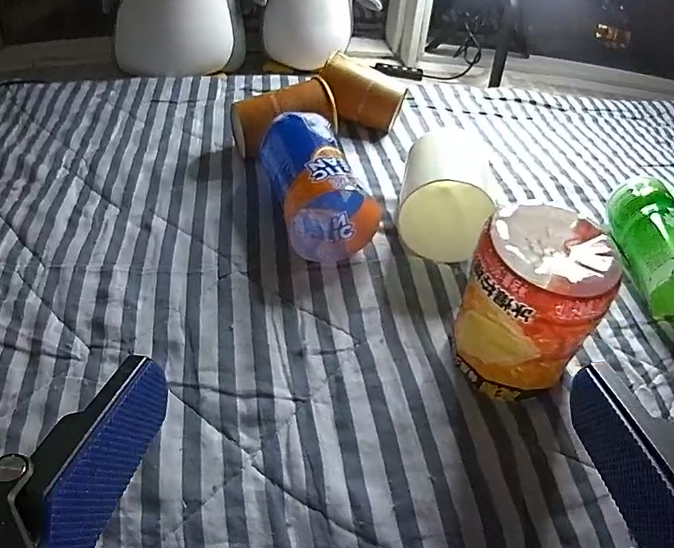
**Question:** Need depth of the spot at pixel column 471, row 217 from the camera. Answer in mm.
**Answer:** 341 millimetres

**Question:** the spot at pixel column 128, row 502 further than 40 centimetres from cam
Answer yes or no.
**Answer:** No

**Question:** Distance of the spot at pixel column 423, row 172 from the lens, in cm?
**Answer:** 34.5 centimetres

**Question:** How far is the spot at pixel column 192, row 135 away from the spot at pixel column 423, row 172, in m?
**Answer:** 0.247 metres

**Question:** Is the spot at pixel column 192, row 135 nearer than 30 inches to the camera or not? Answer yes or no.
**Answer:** Yes

